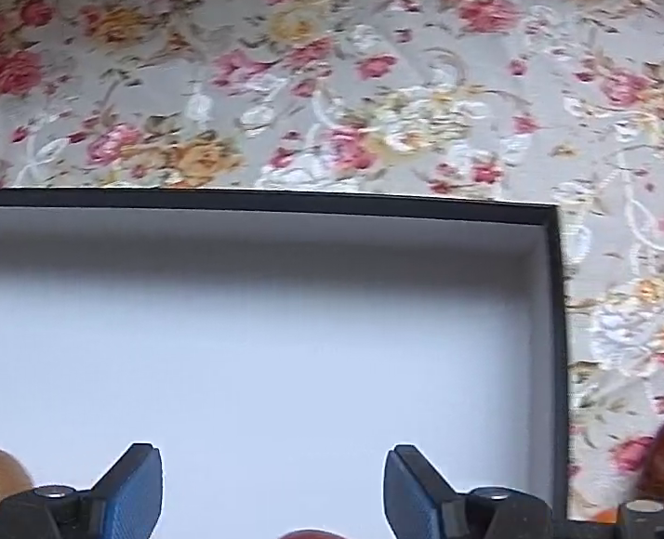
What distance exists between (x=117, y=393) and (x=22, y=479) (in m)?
0.05

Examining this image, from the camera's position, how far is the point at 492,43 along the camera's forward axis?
1.048 feet

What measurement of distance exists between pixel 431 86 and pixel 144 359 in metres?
0.17

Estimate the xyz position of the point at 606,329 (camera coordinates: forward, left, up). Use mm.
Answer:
(259, -109, -23)

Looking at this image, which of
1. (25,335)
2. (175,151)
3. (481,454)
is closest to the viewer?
(481,454)

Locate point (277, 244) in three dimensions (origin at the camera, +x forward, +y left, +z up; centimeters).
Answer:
(27.4, 2.1, 1.0)

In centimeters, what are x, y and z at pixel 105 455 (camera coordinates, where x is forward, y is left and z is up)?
(24.5, 8.5, -7.0)

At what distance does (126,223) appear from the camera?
26.3 cm

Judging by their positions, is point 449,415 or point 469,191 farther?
point 469,191

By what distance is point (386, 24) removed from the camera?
0.33m

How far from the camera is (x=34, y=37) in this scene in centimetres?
31.1

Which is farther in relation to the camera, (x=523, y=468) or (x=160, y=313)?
(x=160, y=313)

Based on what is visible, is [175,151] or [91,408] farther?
[175,151]

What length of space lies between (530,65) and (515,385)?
15.6cm

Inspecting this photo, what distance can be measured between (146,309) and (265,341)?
0.05 m

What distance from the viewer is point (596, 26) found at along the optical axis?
32.2 centimetres

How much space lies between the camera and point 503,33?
0.32 m

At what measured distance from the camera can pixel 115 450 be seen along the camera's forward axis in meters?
0.24

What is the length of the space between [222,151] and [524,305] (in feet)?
0.48

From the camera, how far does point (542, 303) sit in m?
0.24

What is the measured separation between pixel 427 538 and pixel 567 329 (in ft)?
0.43

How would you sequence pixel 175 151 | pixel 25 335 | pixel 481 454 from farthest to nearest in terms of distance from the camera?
pixel 175 151 → pixel 25 335 → pixel 481 454

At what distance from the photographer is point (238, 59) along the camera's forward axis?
0.33 m
